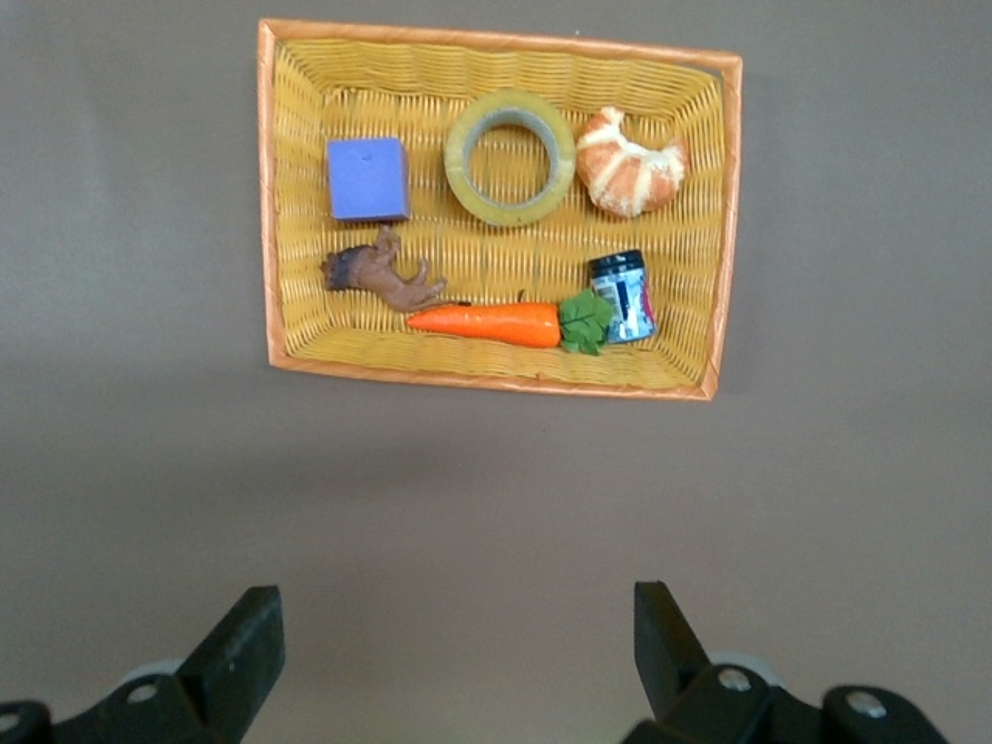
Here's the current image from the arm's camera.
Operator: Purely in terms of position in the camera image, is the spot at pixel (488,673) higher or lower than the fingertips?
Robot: Lower
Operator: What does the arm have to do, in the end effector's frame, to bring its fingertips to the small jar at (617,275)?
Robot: Right: 11.7 cm, up: 10.4 cm, forward: 37.4 cm
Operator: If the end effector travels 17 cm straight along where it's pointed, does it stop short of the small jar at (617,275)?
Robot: Yes
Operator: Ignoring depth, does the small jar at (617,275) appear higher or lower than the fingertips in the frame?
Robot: Higher
